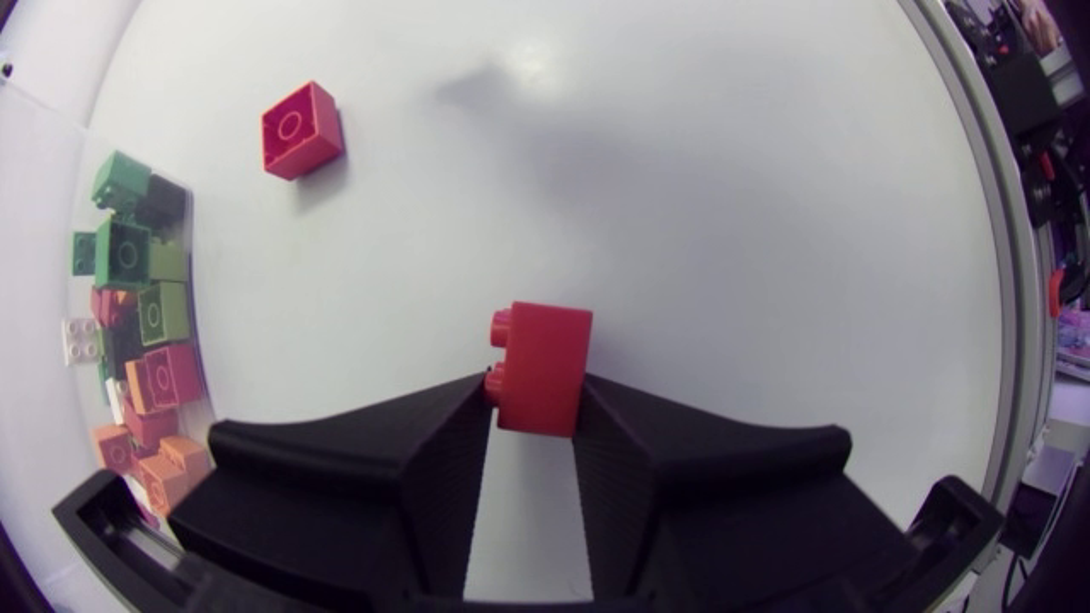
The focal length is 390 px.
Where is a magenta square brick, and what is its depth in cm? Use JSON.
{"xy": [300, 121], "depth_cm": 13.3}
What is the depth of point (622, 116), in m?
0.138
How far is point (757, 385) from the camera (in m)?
0.125
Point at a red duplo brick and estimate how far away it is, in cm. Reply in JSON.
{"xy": [542, 332], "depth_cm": 8.9}
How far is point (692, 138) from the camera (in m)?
0.134
